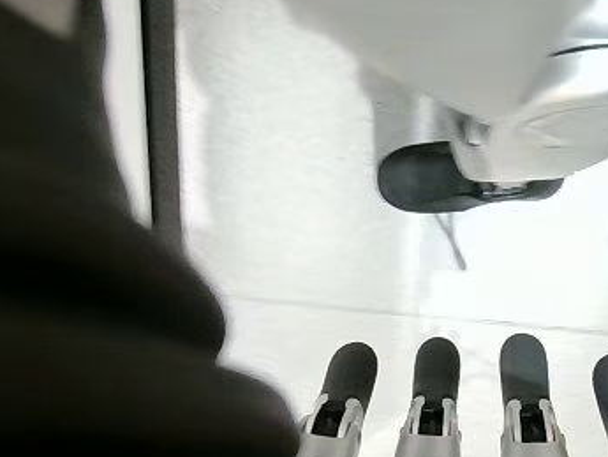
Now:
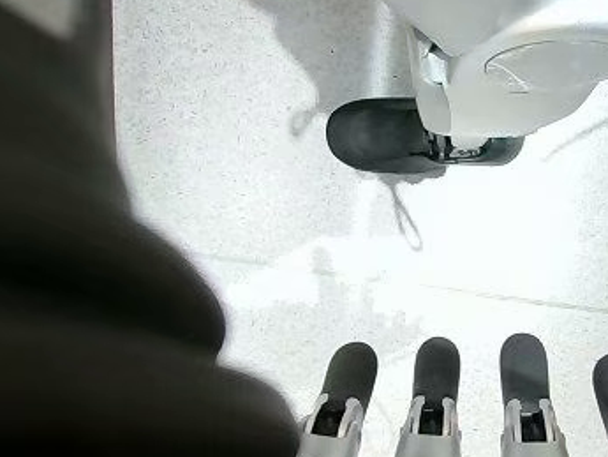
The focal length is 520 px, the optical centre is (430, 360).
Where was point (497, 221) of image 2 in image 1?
[544, 253]
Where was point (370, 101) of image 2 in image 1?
[417, 147]
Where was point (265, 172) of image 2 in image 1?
[319, 218]
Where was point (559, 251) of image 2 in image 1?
out of view
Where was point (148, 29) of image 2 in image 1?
[211, 95]
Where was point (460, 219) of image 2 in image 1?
[507, 253]
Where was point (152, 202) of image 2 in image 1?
[217, 252]
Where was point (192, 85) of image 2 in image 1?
[251, 143]
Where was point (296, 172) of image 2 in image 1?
[348, 217]
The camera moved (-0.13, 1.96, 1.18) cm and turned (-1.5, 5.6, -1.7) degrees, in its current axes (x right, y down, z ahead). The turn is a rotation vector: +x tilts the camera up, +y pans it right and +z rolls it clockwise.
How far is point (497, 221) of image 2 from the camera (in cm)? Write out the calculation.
Same point in image 1: (544, 253)
Lens distortion: small
Without the rotation = (544, 253) rotated by (1.5, -5.6, 1.7) degrees = (495, 243)
Disparity in y = 243 − 221 = 22 px
Pixels from centre = 243 − 360 = -117 px
Depth = (focal length × move down − pixels from centre × move ahead) / disparity = (520 × 1.96 − (-117) × 1.18) / 22 = (1019.2 − (-138.06)) / 22 = 1157.26 / 22 = 52.6 cm
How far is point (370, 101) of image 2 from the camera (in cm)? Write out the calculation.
Same point in image 1: (417, 147)
Lens distortion: small
Without the rotation = (417, 147) rotated by (1.5, -5.6, 1.7) degrees = (372, 128)
Disparity in y = 128 − 101 = 27 px
Pixels from centre = 128 − 360 = -232 px
Depth = (focal length × move down − pixels from centre × move ahead) / disparity = (520 × 1.96 − (-232) × 1.18) / 27 = (1019.2 − (-273.76)) / 27 = 1292.96 / 27 = 47.9 cm
